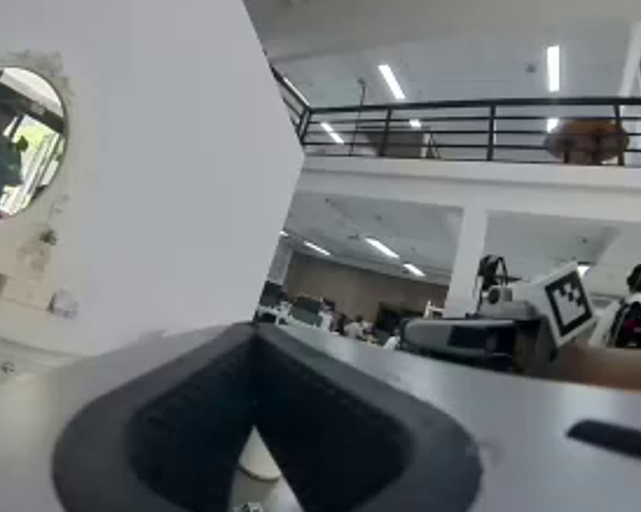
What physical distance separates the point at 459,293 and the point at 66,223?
3.200 m

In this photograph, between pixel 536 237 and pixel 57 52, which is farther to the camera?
pixel 536 237

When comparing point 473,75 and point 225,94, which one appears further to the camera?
point 473,75

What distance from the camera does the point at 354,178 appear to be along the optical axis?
13.909 ft

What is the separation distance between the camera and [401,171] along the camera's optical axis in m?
3.948

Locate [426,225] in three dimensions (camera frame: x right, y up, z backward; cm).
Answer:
(151.0, 39.0, -507.6)

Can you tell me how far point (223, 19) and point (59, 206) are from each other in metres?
1.284

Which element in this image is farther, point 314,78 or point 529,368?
point 314,78

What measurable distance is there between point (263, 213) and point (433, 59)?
4785 millimetres

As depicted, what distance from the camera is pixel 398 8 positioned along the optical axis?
458.1 cm

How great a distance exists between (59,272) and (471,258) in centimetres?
331.5

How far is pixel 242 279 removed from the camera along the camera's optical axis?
6.884ft

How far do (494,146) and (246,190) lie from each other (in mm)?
2907

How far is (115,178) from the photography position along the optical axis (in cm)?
126.7

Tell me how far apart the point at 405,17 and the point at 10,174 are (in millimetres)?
5505

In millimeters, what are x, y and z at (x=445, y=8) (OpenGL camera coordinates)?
(2016, 3466, -4318)

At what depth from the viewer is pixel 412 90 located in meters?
5.978

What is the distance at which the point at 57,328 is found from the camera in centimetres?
110.1

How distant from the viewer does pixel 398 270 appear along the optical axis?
6901 mm

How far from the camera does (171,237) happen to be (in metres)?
1.590

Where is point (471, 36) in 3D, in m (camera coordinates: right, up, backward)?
(2.282, 2.932, -4.283)

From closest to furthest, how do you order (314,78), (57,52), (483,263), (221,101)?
(57,52) → (221,101) → (483,263) → (314,78)

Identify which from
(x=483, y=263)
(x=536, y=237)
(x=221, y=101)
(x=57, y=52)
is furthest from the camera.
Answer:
(x=536, y=237)
